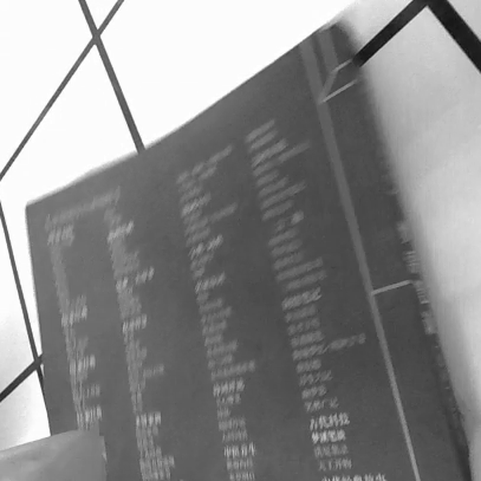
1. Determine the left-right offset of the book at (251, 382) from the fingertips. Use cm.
0.8 cm left
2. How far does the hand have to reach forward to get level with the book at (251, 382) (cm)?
3.1 cm
